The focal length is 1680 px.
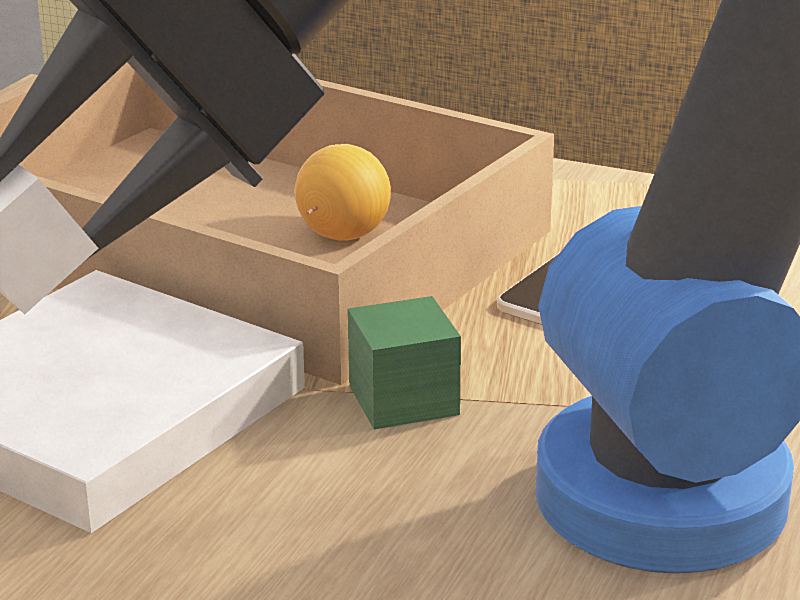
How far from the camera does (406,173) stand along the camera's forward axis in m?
1.251

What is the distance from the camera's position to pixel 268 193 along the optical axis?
1.265 meters

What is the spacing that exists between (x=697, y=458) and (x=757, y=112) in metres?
0.173

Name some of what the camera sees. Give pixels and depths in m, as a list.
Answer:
- box (126,393): 0.948 m

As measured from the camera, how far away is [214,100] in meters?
0.726

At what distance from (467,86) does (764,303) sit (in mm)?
854

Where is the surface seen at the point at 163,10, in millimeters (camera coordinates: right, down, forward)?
(-99, -121, 702)

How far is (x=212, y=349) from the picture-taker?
3.254 ft

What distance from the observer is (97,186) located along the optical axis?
1.278 meters

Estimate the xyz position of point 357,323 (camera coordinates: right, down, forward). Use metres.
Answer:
(-0.025, 0.014, 0.977)

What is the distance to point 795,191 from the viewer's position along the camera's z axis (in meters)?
0.796

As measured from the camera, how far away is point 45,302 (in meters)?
1.046

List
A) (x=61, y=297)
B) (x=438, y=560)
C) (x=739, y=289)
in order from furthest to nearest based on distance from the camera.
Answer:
(x=61, y=297)
(x=438, y=560)
(x=739, y=289)

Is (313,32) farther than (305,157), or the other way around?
(305,157)

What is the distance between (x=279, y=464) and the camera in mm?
943

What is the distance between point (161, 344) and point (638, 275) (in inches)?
12.26

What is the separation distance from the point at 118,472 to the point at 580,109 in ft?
2.654

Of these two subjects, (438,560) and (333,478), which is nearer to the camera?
(438,560)
